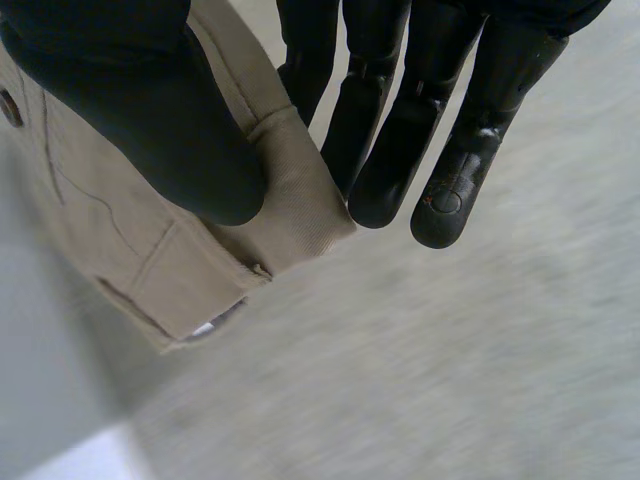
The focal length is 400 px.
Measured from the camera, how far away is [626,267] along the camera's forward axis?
487 mm

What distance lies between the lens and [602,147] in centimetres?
52.1

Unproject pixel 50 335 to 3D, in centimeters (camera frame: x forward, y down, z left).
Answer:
(46.8, 11.9, 31.9)

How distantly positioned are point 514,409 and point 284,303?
0.30 metres

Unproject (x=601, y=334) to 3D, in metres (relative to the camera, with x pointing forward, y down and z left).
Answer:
(0.473, 0.119, -0.346)

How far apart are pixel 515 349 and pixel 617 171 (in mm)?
273

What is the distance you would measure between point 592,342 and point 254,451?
430 millimetres

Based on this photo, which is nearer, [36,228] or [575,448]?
[575,448]

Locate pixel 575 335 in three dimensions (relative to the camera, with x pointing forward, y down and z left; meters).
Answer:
(0.475, 0.120, -0.315)

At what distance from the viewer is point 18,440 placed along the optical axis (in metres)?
0.36

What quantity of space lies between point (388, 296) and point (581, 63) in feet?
1.40

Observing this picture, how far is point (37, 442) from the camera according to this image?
37.7cm

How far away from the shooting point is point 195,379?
1.631 feet

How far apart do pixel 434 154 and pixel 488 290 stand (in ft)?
0.63

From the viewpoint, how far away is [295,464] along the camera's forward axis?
0.47 m

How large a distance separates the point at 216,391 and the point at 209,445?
6.3 centimetres

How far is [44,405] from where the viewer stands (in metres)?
0.41

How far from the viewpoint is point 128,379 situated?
0.50 metres

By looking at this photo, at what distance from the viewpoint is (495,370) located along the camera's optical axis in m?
0.47
